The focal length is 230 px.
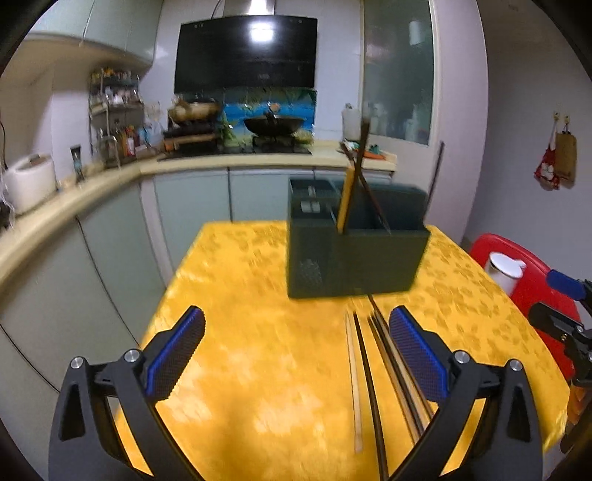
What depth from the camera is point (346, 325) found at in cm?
29.2

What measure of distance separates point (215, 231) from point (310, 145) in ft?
3.408

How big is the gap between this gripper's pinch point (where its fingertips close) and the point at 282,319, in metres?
0.183

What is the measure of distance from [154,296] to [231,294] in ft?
3.164

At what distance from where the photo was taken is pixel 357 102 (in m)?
1.288

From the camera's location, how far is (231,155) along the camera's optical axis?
89.1 cm

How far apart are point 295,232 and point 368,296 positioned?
16.4cm

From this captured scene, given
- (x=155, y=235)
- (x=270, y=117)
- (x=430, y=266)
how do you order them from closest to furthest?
(x=430, y=266)
(x=270, y=117)
(x=155, y=235)

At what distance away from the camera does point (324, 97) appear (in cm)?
125.5

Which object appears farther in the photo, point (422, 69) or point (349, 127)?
point (349, 127)

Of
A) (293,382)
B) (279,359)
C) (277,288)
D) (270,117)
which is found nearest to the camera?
(293,382)

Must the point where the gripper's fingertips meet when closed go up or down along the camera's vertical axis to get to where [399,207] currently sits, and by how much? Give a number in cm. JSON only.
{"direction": "up", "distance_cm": 9.2}

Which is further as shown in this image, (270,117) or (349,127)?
(349,127)

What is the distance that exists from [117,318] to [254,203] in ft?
2.532

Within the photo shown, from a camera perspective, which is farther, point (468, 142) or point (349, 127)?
point (349, 127)

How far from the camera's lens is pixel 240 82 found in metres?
1.046

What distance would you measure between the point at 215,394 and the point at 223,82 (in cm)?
142.6

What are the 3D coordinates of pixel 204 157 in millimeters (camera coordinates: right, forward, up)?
(-394, 888, 388)

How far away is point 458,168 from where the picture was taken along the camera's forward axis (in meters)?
0.721

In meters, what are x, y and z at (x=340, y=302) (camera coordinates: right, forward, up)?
(0.068, 0.333, -0.086)

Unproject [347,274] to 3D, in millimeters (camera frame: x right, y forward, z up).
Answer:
(74, 316, -40)

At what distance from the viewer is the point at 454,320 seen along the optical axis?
0.287 m

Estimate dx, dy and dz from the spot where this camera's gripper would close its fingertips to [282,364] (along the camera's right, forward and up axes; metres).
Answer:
(-0.014, 0.108, -0.102)

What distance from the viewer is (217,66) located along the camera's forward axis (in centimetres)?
96.6

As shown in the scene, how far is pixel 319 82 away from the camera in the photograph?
119.7cm

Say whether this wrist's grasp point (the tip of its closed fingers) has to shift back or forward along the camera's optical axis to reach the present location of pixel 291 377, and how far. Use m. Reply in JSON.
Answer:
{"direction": "forward", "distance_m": 0.093}
